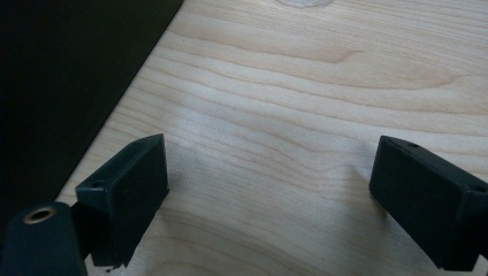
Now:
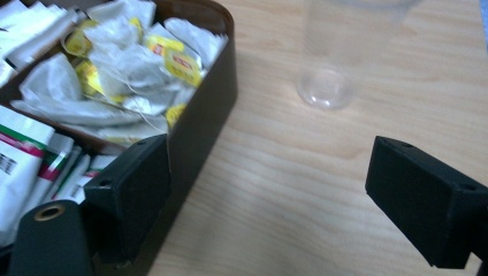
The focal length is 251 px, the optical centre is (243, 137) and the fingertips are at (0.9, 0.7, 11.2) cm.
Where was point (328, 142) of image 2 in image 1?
[308, 44]
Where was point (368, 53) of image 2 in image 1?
out of view
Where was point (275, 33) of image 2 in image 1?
out of view
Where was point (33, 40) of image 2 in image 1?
out of view
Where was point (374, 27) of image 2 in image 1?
out of view
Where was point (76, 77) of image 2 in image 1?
out of view
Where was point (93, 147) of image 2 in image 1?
out of view
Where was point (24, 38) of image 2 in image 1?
out of view
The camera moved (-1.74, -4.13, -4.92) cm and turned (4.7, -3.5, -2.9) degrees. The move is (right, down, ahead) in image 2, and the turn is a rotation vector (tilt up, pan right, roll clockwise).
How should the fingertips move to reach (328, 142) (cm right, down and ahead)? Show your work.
Same point in image 1: (308, 44)
Lens distortion: small
Corrected for the turn = (308, 44) rotated by (-4.7, 3.5, 2.9) degrees = (327, 69)
Shift in y = 69 - 142 = -73 px
Pixels from centre = 69 - 137 = -68 px
Depth = (focal length * move down - pixels from centre * move ahead) / shift = (251 * (-4.13) - (-68) * (-4.92)) / (-73) = (-1036.63 - 334.56) / (-73) = -1371.19 / (-73) = 18.8 cm
Right of the camera = (x - centre x) * depth / focal length = (328 - 243) * 18.8 / 251 = 6.4 cm
Down from the camera = (y - centre y) * depth / focal length = (142 - 137) * 18.8 / 251 = 0.4 cm
From the fingertips = (right, down, depth) - fingertips = (6.4, 0.4, 18.8) - (0.9, 0.7, 11.2) = (5.5, -0.3, 7.6) cm
Between the fingers? no
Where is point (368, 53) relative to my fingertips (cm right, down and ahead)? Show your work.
Same point in image 1: out of view, so can't triangulate
Estimated depth: about 15.1 cm
Right of the camera = (x - centre x) * depth / focal length = (368 - 243) * 15.1 / 251 = 7.5 cm
Down from the camera = (y - centre y) * depth / focal length = (53 - 137) * 15.1 / 251 = -5.1 cm
From the fingertips = (right, down, depth) - fingertips = (7.5, -5.1, 15.1) - (0.9, 0.7, 11.2) = (6.6, -5.8, 3.9) cm
Between the fingers? no
